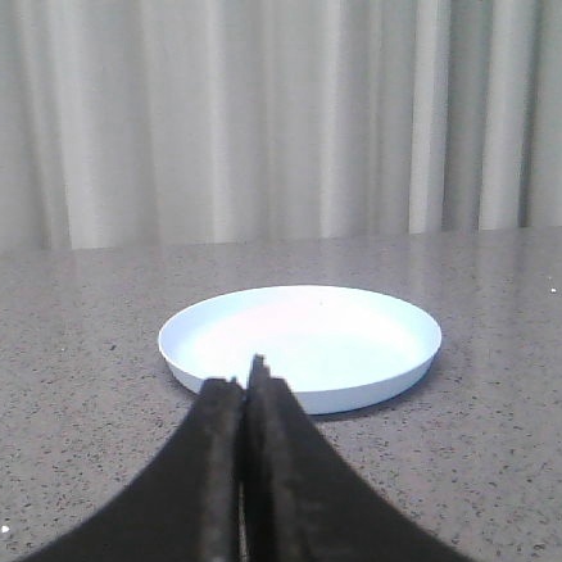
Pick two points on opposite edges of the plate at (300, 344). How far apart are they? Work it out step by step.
Actual span ≈ 17.6 cm
Edges: (158, 340), (436, 357)
Span in the image = √((436 − 158)² + (357 − 340)²) = 279 px
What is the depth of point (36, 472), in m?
0.308
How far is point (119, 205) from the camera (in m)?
0.751
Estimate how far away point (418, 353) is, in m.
0.405
